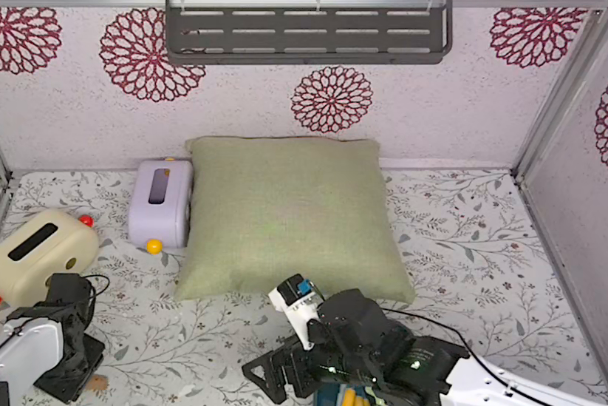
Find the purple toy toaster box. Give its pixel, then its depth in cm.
(162, 194), 106.1 cm
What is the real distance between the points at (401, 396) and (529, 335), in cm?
53.7
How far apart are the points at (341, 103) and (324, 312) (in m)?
0.655
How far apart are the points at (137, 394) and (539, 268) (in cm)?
80.5
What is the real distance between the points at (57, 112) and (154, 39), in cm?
27.4
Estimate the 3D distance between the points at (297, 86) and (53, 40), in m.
0.482
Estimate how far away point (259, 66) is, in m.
1.086
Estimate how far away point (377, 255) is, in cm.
96.9
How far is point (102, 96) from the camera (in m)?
1.131
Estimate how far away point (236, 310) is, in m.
1.022
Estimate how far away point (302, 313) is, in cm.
71.4
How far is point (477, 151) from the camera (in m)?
1.252
